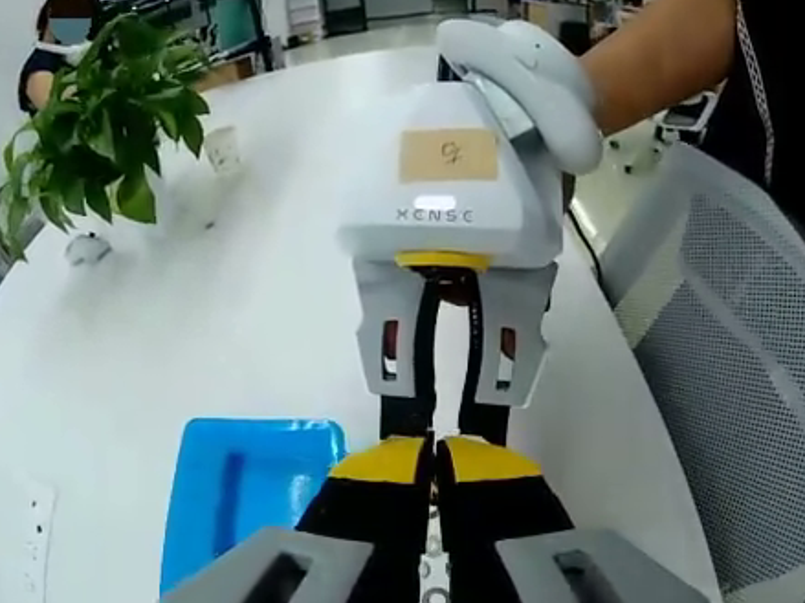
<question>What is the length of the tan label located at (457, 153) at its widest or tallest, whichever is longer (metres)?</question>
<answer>0.025 m</answer>
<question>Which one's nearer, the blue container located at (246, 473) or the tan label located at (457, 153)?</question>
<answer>the tan label</answer>
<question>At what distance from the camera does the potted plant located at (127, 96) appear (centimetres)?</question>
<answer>33.3 cm</answer>
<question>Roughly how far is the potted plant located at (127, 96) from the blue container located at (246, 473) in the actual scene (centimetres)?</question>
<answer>44.3 cm</answer>
